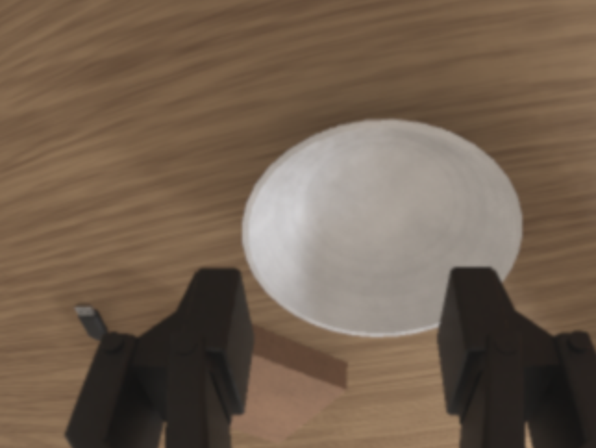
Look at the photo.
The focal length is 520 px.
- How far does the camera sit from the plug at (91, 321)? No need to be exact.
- 358 millimetres
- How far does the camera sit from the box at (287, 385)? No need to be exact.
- 358 millimetres
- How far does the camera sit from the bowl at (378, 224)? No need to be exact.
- 287 millimetres
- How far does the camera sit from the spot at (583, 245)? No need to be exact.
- 287 millimetres
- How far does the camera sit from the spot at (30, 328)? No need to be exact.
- 391 millimetres
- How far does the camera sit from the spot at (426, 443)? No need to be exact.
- 450 millimetres
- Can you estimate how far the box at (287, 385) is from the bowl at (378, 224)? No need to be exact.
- 144 millimetres
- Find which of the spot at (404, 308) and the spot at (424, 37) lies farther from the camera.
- the spot at (404, 308)
